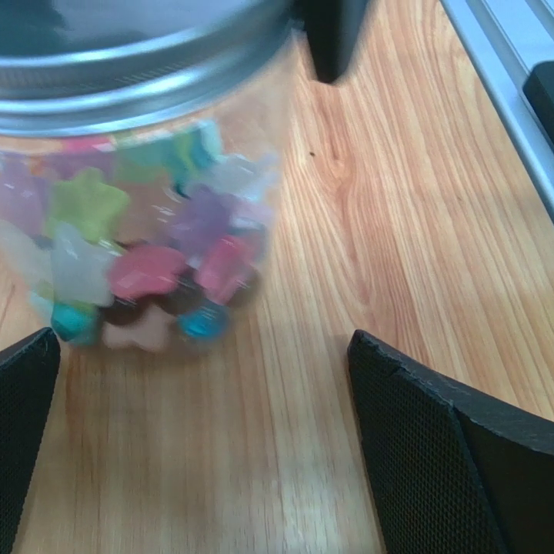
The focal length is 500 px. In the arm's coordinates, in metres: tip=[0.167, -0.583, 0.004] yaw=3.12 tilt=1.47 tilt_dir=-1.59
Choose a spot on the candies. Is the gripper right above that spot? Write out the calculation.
Candies: at (138, 260)
Where the gripper would land: (201, 345)
Gap right in the image ≈ -0.011 m
Gap up in the image ≈ -0.002 m
Image right, in the arm's axes = (cos(yaw), sin(yaw)) = (cos(3.12), sin(3.12)) = (-1.000, 0.022)
Image up, in the arm's axes = (-sin(yaw), cos(yaw)) = (-0.022, -1.000)
Move = gap right · image right + gap up · image up = -0.011 · (-1.000, 0.022) + (-0.002) · (-0.022, -1.000) = (0.011, 0.002) m
Target = tip + move = (0.167, -0.583) + (0.011, 0.002) = (0.178, -0.581) m
Length of the move = √(0.011² + 0.002²) = 0.011 m
Lined up (within 0.02 m)? 0.011 < 0.02, so yes
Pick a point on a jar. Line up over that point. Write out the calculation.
Jar: at (51, 150)
Where the gripper would land: (201, 345)
Gap right in the image ≈ -0.019 m
Gap up in the image ≈ -0.004 m
Image right, in the arm's axes = (cos(yaw), sin(yaw)) = (cos(3.12), sin(3.12)) = (-1.000, 0.022)
Image up, in the arm's axes = (-sin(yaw), cos(yaw)) = (-0.022, -1.000)
Move = gap right · image right + gap up · image up = -0.019 · (-1.000, 0.022) + (-0.004) · (-0.022, -1.000) = (0.019, 0.004) m
Target = tip + move = (0.167, -0.583) + (0.019, 0.004) = (0.186, -0.579) m
Length of the move = √(0.019² + 0.004²) = 0.019 m
Lined up already (within 0.02 m)? 0.019 < 0.02, so yes
